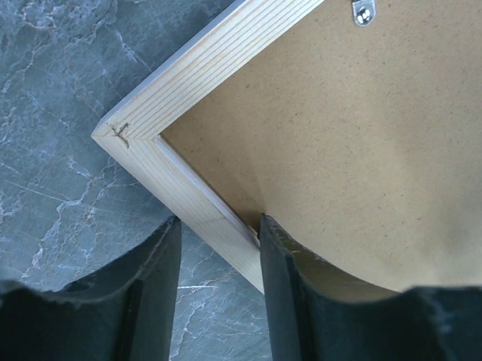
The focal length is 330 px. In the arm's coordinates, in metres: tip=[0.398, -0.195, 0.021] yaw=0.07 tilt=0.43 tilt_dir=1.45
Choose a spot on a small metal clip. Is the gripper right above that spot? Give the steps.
Small metal clip: at (362, 18)
Going straight down, the gripper lands at: (220, 222)
Error right in the image ≈ 0.052 m
Error up in the image ≈ 0.084 m
Image right, in the arm's axes = (cos(yaw), sin(yaw)) = (cos(0.07), sin(0.07)) = (0.998, 0.070)
Image up, in the arm's axes = (-sin(yaw), cos(yaw)) = (-0.070, 0.998)
Move = error right × image right + error up × image up = 0.052 × (0.998, 0.070) + 0.084 × (-0.070, 0.998) = (0.046, 0.087) m
New position = tip + move = (0.398, -0.195) + (0.046, 0.087) = (0.444, -0.108) m
Length of the move = √(0.046² + 0.087²) = 0.098 m
Lined up (within 0.02 m)? 0.098 ≥ 0.02, so no
